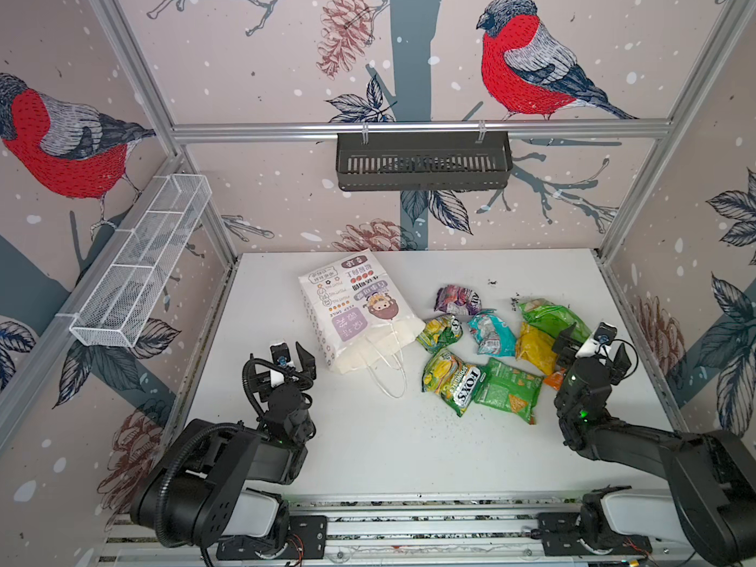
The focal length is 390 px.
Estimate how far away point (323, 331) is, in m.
0.929
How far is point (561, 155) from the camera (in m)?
1.022
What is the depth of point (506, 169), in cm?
92.6
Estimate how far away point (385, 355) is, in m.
0.992
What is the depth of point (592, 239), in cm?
122.3
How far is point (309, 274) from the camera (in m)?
1.028
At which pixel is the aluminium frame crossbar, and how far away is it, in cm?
(478, 131), 91.6 cm
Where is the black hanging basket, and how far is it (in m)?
(362, 163), 0.950 m
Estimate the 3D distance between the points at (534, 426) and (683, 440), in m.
0.406
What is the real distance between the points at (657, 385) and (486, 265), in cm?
53.9
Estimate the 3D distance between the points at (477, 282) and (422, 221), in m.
0.248
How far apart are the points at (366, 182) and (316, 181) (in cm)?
21.3
